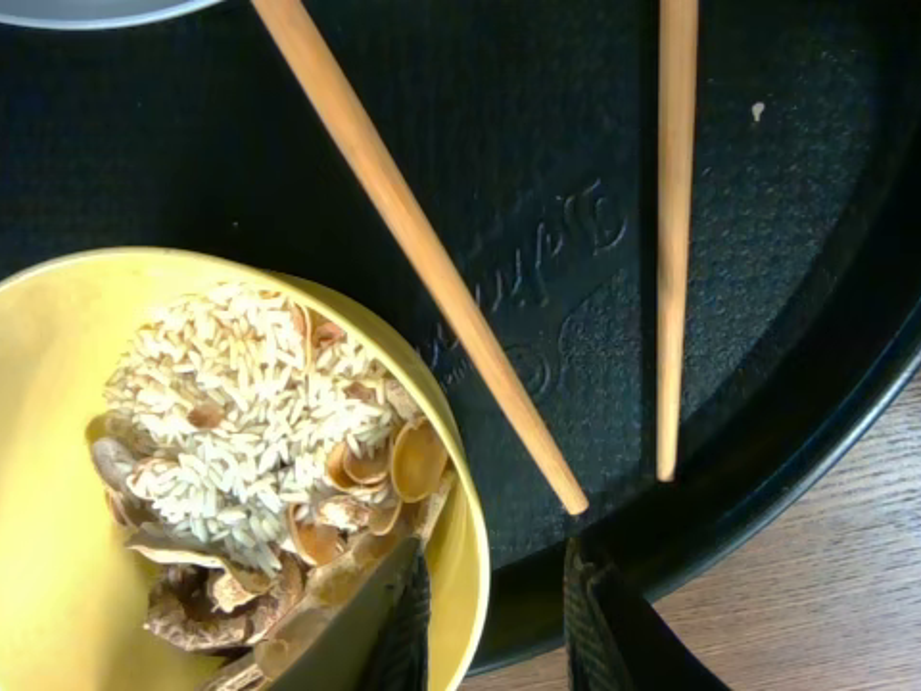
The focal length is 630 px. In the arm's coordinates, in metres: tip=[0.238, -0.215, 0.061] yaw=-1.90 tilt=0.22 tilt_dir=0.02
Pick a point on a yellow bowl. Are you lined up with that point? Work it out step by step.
Yellow bowl: at (29, 576)
Spot straight below the gripper: (519, 413)
Offset right in the image: about -0.122 m
Offset up in the image: about -0.039 m
Image right, in the arm's axes = (cos(yaw), sin(yaw)) = (cos(-1.90), sin(-1.90)) = (-0.323, -0.946)
Image up, in the arm's axes = (-sin(yaw), cos(yaw)) = (0.946, -0.323)
Move = offset right * image right + offset up * image up = -0.122 * (-0.323, -0.946) + (-0.039) * (0.946, -0.323) = (0.003, 0.128) m
Goal = tip + move = (0.238, -0.215) + (0.003, 0.128) = (0.241, -0.087) m
Distance to move = sqrt(0.003^2 + 0.128^2) = 0.128 m
Lined up (within 0.02 m)? 0.128 >= 0.02, so no
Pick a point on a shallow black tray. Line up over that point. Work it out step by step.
Shallow black tray: at (123, 137)
Spot straight below the gripper: (519, 413)
Offset right in the image: about -0.099 m
Offset up in the image: about 0.068 m
Image right, in the arm's axes = (cos(yaw), sin(yaw)) = (cos(-1.90), sin(-1.90)) = (-0.323, -0.946)
Image up, in the arm's axes = (-sin(yaw), cos(yaw)) = (0.946, -0.323)
Move = offset right * image right + offset up * image up = -0.099 * (-0.323, -0.946) + 0.068 * (0.946, -0.323) = (0.096, 0.072) m
Goal = tip + move = (0.238, -0.215) + (0.096, 0.072) = (0.334, -0.143) m
Distance to move = sqrt(0.096^2 + 0.072^2) = 0.120 m
Lined up before the move (within 0.02 m)? 0.120 >= 0.02, so no
